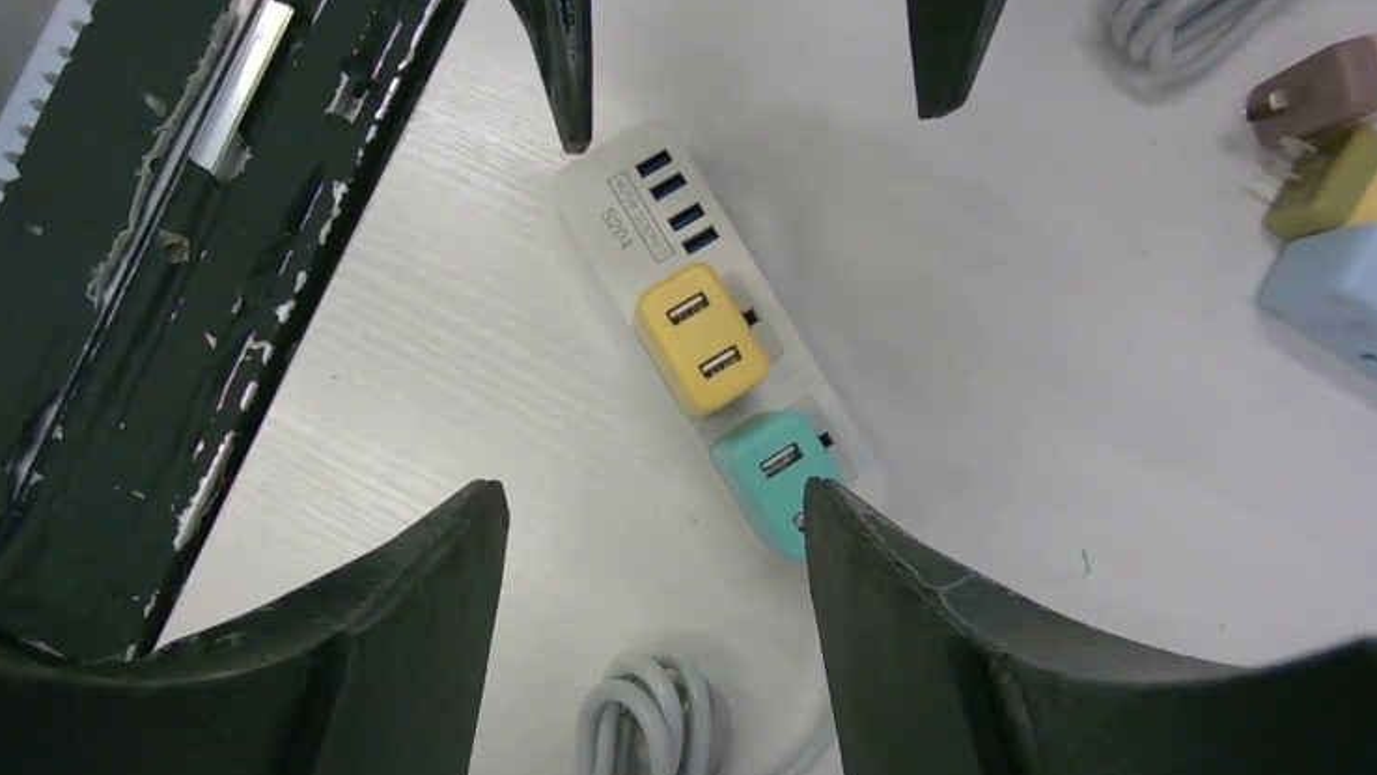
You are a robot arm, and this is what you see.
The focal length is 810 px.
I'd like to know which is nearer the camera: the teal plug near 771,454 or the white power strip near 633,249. The teal plug is closer.
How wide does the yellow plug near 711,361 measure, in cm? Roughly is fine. It's about 3 cm across.
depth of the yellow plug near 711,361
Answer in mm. Close to 232 mm.
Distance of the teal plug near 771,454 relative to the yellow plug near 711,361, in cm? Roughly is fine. About 3 cm.
